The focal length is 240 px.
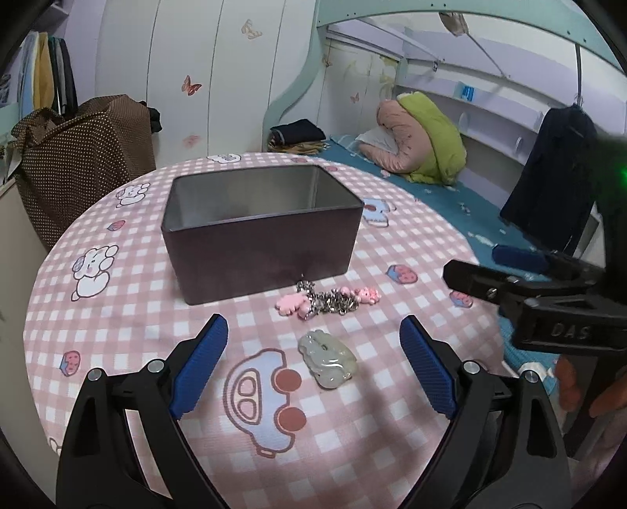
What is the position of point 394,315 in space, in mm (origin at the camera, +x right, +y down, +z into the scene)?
(64, 51, 181)

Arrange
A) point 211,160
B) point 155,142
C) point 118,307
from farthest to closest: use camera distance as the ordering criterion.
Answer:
1. point 155,142
2. point 211,160
3. point 118,307

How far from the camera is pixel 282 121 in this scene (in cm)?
146.8

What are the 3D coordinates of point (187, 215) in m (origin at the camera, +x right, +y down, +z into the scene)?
(-0.124, -0.035, 0.211)

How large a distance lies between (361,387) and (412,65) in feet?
7.643

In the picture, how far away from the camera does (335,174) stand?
1.358 feet

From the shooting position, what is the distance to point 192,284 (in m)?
0.153

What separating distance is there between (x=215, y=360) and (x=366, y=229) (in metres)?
0.224

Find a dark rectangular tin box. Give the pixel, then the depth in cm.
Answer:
(260, 234), 15.2 cm

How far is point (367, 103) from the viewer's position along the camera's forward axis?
1678 mm

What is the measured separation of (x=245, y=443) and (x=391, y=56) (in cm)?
231.2

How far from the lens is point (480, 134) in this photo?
4.003ft

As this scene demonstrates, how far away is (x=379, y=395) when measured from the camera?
0.417ft

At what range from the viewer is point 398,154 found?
4.326 ft

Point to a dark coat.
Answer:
(555, 183)

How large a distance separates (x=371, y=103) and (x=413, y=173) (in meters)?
0.856

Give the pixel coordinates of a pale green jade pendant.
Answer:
(329,360)

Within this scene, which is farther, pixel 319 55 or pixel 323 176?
pixel 319 55

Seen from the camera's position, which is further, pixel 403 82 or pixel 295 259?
pixel 403 82

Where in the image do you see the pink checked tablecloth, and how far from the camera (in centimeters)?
(116, 313), 14.0 centimeters

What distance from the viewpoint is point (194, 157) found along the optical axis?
132.2 cm
